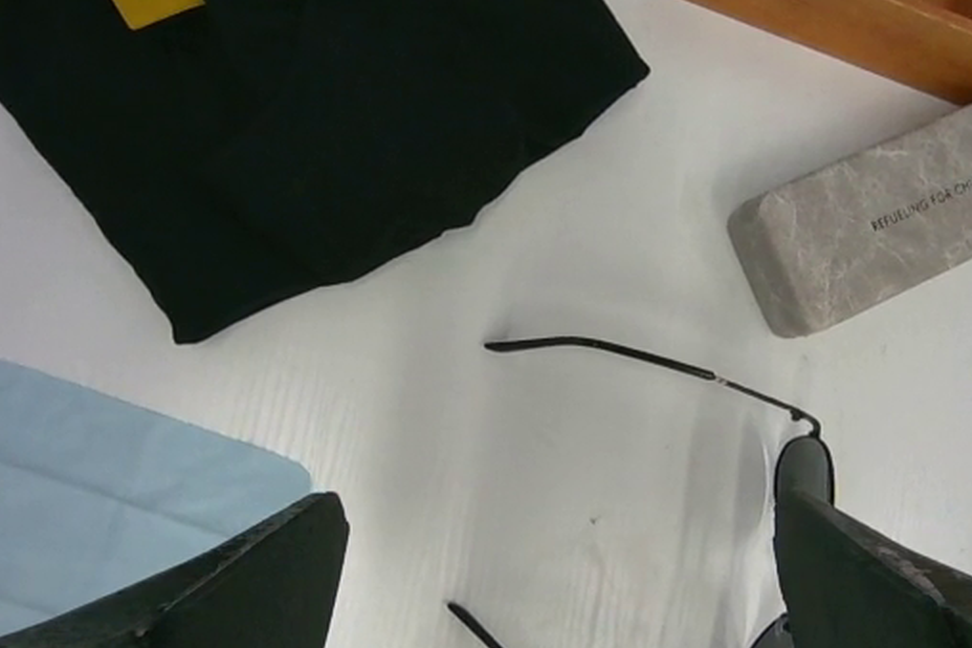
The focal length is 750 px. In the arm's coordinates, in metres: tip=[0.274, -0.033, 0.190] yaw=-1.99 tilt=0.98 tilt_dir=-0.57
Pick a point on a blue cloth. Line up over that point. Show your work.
Blue cloth: pixel (81, 492)
Going straight down, the gripper lands at: (472, 488)
Gap right in the picture ≈ -0.151 m
Gap up in the picture ≈ 0.000 m
Picture right, in the arm's axes = (cos(yaw), sin(yaw)) = (cos(-1.99), sin(-1.99)) = (-0.407, -0.913)
Picture up, in the arm's axes = (-sin(yaw), cos(yaw)) = (0.913, -0.407)
Move = gap right × picture right + gap up × picture up = -0.151 × (-0.407, -0.913) + 0.000 × (0.913, -0.407) = (0.061, 0.138) m
New position = tip + move = (0.274, -0.033) + (0.061, 0.138) = (0.335, 0.105) m
Length of the move = √(0.061² + 0.138²) = 0.151 m
Lined up before the move (within 0.02 m)? 0.151 ≥ 0.02, so no
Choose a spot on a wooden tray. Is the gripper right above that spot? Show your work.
Wooden tray: pixel (944, 23)
Going straight down, the gripper lands at: (472, 488)
Gap right in the picture ≈ 0.202 m
Gap up in the picture ≈ 0.203 m
Picture right, in the arm's axes = (cos(yaw), sin(yaw)) = (cos(-1.99), sin(-1.99)) = (-0.407, -0.913)
Picture up, in the arm's axes = (-sin(yaw), cos(yaw)) = (0.913, -0.407)
Move = gap right × picture right + gap up × picture up = 0.202 × (-0.407, -0.913) + 0.203 × (0.913, -0.407) = (0.103, -0.267) m
New position = tip + move = (0.274, -0.033) + (0.103, -0.267) = (0.377, -0.300) m
Length of the move = √(0.103² + (-0.267)²) = 0.286 m
Lined up (within 0.02 m)? 0.286 ≥ 0.02, so no
